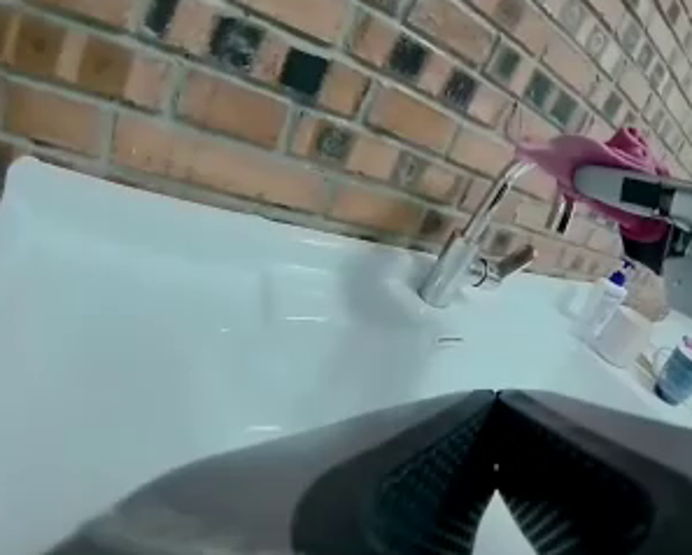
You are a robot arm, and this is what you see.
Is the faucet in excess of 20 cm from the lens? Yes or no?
Yes.

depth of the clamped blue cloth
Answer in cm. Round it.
Clamped blue cloth not found.

